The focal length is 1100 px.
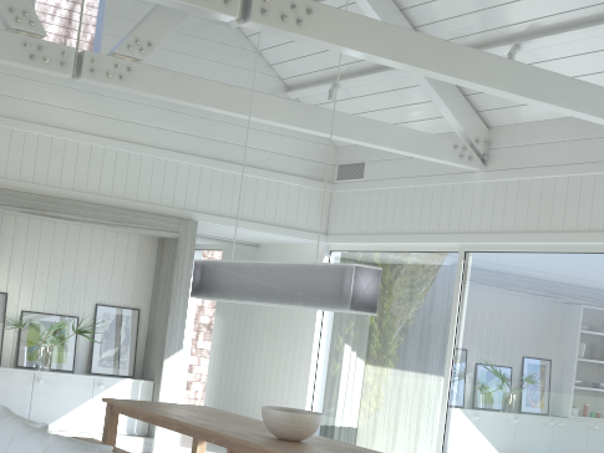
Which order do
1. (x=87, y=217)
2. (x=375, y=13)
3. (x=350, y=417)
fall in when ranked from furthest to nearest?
(x=350, y=417) → (x=87, y=217) → (x=375, y=13)

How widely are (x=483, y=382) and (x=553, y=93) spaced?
3.32 meters

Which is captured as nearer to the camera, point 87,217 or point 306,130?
point 306,130

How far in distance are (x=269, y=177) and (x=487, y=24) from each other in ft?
10.5

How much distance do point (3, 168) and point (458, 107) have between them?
415 cm

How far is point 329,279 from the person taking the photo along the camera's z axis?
660cm

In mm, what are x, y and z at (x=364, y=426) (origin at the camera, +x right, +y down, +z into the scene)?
(622, 2014, 11107)

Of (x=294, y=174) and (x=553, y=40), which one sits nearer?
(x=553, y=40)

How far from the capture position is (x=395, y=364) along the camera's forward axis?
10.9 m

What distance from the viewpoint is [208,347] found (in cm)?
1510

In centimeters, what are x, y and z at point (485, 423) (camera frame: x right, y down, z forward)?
(158, 172, 972)

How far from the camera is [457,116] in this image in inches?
393

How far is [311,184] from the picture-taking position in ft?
39.0

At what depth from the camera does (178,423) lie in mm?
7143

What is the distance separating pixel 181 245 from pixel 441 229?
8.29 feet

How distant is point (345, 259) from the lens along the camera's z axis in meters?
11.8

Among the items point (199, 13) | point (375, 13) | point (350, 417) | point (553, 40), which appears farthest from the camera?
point (350, 417)

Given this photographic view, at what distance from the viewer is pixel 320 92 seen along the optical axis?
37.1 feet

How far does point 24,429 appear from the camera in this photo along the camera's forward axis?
6.07 m

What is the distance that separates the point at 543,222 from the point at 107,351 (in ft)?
14.3

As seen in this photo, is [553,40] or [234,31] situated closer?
[553,40]

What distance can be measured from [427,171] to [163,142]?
2.59 metres

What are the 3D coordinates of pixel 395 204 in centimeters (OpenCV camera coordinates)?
(91, -21, 1113)
